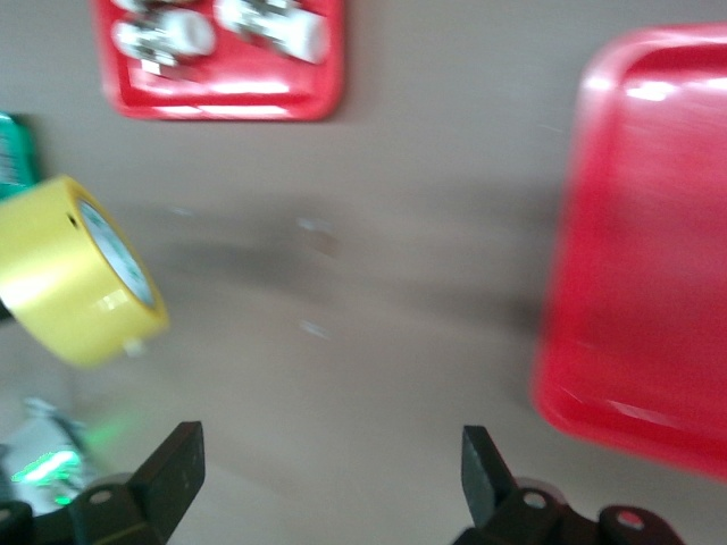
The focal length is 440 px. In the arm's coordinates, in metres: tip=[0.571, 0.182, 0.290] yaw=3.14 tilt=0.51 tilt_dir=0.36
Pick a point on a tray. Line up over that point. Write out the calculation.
Tray: pixel (646, 261)
Going straight down, the gripper lands at: (495, 256)
Gap right in the image ~ 0.123 m
Gap up in the image ~ 0.009 m
Image right, in the arm's axes = (cos(yaw), sin(yaw)) = (cos(3.14), sin(3.14)) = (-1.000, 0.002)
Image up, in the arm's axes = (-sin(yaw), cos(yaw)) = (-0.002, -1.000)
Move = gap right * image right + gap up * image up = 0.123 * (-1.000, 0.002) + 0.009 * (-0.002, -1.000) = (-0.123, -0.009) m
Target = tip + move = (0.571, 0.182) + (-0.123, -0.009) = (0.448, 0.173) m
Length of the move = sqrt((-0.123)**2 + (-0.009)**2) = 0.123 m
Lined up before the move (within 0.02 m)? 0.123 >= 0.02, so no
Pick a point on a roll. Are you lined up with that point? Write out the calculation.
Roll: pixel (67, 274)
Going straight down, the gripper lands at: (495, 256)
Gap right in the image ~ -0.202 m
Gap up in the image ~ 0.031 m, after correcting for the viewing angle (in raw pixels, the point is below the landing spot)
Image right, in the arm's axes = (cos(yaw), sin(yaw)) = (cos(3.14), sin(3.14)) = (-1.000, 0.002)
Image up, in the arm's axes = (-sin(yaw), cos(yaw)) = (-0.002, -1.000)
Move = gap right * image right + gap up * image up = -0.202 * (-1.000, 0.002) + 0.031 * (-0.002, -1.000) = (0.202, -0.031) m
Target = tip + move = (0.571, 0.182) + (0.202, -0.031) = (0.773, 0.151) m
Length of the move = sqrt(0.202**2 + (-0.031)**2) = 0.204 m
Lined up (within 0.02 m)? 0.204 >= 0.02, so no
